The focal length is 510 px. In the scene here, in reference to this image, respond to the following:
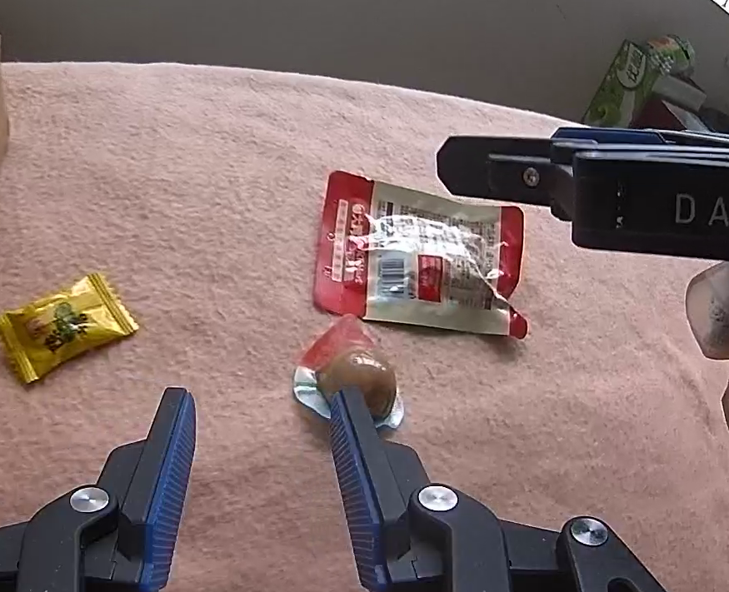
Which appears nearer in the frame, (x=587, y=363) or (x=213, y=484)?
(x=213, y=484)

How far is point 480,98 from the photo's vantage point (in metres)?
0.872

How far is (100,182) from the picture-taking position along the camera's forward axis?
0.675ft

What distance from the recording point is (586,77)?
34.89 inches

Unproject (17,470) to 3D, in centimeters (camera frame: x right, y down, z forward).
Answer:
(-10.2, 5.6, 12.3)

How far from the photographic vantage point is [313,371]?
18.2 centimetres

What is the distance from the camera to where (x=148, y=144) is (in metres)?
0.229

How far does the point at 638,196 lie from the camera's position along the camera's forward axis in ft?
0.308

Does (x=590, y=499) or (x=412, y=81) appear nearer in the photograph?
(x=590, y=499)

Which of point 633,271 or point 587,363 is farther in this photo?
point 633,271

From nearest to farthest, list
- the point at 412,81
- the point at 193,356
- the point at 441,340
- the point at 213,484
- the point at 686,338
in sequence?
the point at 213,484 → the point at 193,356 → the point at 441,340 → the point at 686,338 → the point at 412,81

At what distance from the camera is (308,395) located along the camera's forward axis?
175mm

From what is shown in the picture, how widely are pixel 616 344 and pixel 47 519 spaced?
26.1 centimetres

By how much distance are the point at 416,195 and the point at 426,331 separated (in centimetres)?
7.3

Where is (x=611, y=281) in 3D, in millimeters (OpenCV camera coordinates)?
(149, -7, 282)

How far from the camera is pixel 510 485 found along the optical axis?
0.180 meters

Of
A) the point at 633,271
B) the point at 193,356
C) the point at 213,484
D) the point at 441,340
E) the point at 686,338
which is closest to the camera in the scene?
the point at 213,484

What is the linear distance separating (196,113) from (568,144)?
0.206m

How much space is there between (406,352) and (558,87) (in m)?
0.886

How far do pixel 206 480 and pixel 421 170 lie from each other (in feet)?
0.678

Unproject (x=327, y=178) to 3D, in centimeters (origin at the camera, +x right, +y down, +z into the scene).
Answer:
(-1.8, -5.9, 25.4)

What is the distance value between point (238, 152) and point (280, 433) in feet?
0.485

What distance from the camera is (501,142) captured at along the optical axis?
14.2cm
